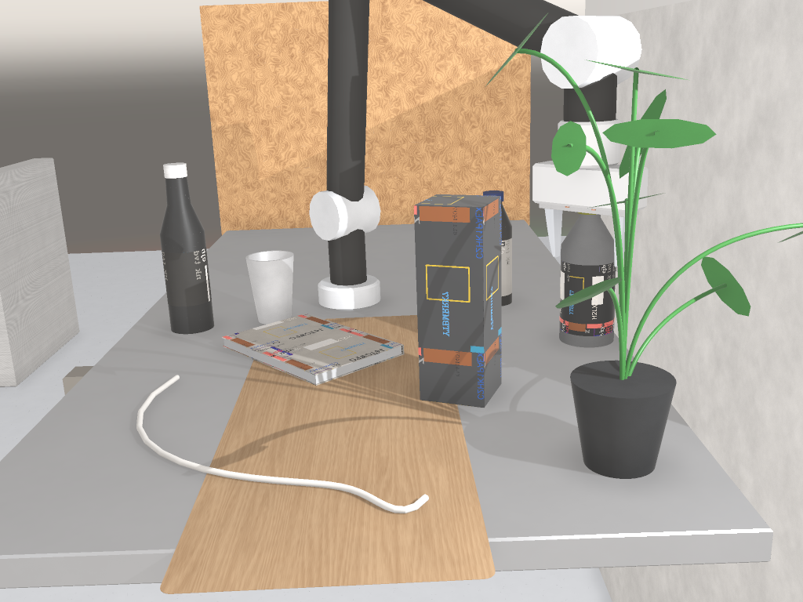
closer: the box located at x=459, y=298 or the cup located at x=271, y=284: the box
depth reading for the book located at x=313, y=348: 103.5 centimetres
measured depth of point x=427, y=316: 86.9 centimetres
